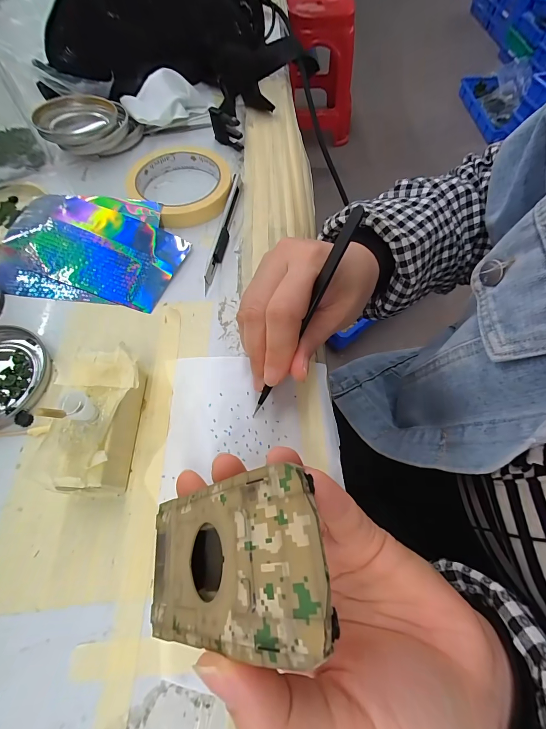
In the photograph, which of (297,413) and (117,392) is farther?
(297,413)

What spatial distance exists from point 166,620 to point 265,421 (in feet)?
0.36

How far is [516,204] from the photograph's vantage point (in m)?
0.22

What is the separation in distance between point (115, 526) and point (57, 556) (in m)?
0.03

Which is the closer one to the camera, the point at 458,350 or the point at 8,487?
the point at 8,487

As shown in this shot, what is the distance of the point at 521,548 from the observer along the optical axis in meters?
0.18

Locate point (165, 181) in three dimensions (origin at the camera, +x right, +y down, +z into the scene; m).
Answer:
(-0.108, -0.184, 0.314)

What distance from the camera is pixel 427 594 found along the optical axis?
0.438ft

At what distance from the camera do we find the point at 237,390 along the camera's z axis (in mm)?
216

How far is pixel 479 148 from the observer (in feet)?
6.25

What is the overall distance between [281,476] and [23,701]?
0.18 m

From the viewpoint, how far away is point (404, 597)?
0.13 metres

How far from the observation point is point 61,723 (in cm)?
14.5

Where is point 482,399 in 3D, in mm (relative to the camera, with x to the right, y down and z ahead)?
(139, 23, 206)

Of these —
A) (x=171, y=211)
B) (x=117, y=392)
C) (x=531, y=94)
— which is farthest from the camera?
(x=531, y=94)

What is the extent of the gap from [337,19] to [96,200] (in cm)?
173.7

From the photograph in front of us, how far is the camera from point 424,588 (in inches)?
5.30

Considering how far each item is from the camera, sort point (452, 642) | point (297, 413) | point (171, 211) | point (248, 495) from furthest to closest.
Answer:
point (171, 211) > point (297, 413) > point (452, 642) > point (248, 495)

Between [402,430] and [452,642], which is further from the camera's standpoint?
[402,430]

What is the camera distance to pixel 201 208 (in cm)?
27.7

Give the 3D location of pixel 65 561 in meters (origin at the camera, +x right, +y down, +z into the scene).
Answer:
(-0.115, 0.109, 0.173)

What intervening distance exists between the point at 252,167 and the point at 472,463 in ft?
1.06

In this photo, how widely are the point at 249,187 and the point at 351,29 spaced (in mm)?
1787
